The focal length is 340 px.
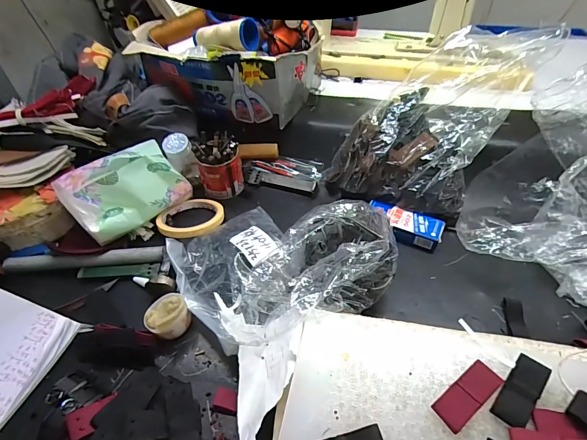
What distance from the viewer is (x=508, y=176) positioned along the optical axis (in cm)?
47.4

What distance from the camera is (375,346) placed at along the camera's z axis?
12.83 inches

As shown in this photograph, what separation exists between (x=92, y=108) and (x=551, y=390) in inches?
25.31

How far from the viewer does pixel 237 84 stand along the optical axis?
496 mm

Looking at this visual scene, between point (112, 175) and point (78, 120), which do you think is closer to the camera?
point (112, 175)

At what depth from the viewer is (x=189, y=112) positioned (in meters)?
0.536

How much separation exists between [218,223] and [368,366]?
27.9 centimetres

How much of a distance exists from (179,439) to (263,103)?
0.432 meters

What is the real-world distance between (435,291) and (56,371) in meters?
0.436

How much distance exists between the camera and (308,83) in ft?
2.082

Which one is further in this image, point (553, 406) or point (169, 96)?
point (169, 96)

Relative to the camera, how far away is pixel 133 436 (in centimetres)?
29.8

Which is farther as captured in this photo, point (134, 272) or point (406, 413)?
point (134, 272)

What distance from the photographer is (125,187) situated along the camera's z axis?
0.444 m

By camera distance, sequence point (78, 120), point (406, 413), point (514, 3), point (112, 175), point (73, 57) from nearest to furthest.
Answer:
1. point (406, 413)
2. point (112, 175)
3. point (78, 120)
4. point (73, 57)
5. point (514, 3)

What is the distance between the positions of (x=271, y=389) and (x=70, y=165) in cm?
44.4

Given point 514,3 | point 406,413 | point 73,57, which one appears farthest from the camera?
point 514,3

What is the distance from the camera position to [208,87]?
20.42 inches

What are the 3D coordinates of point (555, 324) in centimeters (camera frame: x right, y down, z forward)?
(29.6, 11.8, 38.7)

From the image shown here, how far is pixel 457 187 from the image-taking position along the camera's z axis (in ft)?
1.569

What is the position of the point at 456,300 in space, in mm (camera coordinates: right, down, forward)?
(195, 96, 411)

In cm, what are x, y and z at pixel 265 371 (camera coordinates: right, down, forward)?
(-2.9, 15.3, 34.6)

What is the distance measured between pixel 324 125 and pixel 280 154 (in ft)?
0.286
